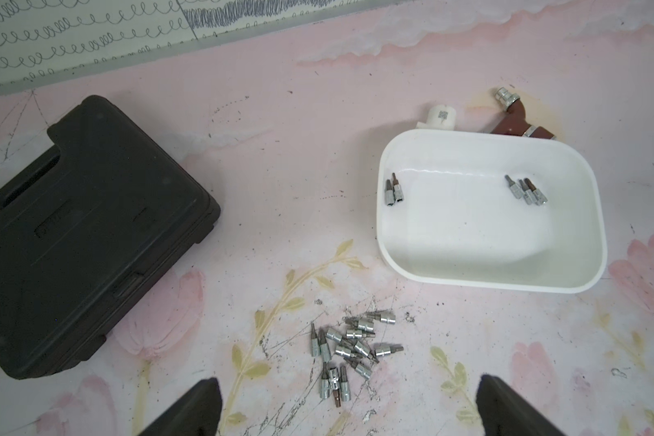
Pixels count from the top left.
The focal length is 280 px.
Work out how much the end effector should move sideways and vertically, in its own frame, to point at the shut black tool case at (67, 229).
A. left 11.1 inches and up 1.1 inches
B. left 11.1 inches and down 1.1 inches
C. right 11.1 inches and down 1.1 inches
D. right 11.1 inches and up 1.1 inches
B. left 11.1 inches and down 1.1 inches
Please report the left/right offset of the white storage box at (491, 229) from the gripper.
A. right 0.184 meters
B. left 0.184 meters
A. right 0.184 meters
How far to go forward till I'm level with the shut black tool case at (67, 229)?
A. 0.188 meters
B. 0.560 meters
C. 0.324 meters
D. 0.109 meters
A. 0.188 meters
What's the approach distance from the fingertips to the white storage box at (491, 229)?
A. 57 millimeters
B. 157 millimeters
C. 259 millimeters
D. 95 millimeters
C. 259 millimeters
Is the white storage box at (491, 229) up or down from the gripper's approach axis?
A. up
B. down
B. down
